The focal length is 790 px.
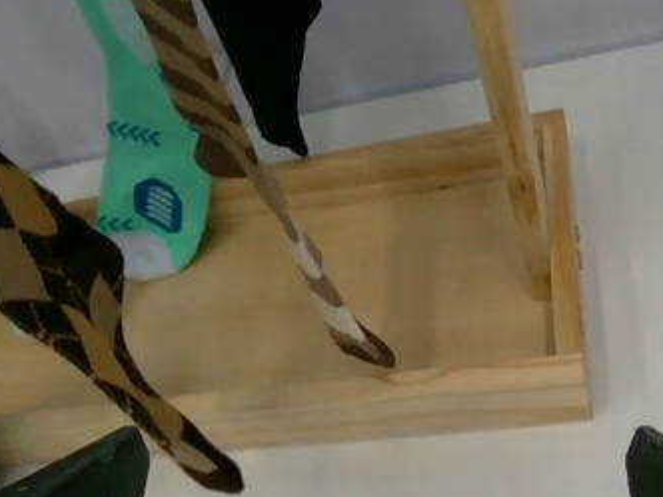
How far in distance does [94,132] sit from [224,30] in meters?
0.382

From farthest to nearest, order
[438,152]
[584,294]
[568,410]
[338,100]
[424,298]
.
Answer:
[338,100] → [438,152] → [424,298] → [584,294] → [568,410]

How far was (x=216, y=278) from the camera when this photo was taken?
25.87 inches

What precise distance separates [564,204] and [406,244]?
13.7 cm

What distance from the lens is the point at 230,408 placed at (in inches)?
19.73

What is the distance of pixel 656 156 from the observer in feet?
1.925

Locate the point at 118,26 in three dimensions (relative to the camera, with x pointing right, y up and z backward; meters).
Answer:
(-0.147, 0.153, -0.582)

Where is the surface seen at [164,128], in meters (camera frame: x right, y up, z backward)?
(-0.129, 0.092, -0.643)

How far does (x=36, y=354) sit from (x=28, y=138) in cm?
30.4

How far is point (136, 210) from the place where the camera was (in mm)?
675

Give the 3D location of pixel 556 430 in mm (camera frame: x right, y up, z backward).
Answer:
(138, -111, -463)

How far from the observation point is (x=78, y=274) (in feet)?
1.238

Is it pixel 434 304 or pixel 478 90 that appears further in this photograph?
pixel 478 90

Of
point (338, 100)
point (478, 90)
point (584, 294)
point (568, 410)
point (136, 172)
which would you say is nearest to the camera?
point (568, 410)

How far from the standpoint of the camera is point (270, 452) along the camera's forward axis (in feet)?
1.734

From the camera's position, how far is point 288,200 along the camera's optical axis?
0.669 meters

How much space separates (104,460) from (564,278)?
39.1cm

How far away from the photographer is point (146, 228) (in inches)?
26.64

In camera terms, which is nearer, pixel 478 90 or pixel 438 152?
pixel 438 152

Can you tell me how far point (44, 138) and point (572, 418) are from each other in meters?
0.655

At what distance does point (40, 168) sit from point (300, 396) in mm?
546

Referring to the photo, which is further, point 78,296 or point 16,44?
point 16,44

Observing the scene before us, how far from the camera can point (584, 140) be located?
624mm
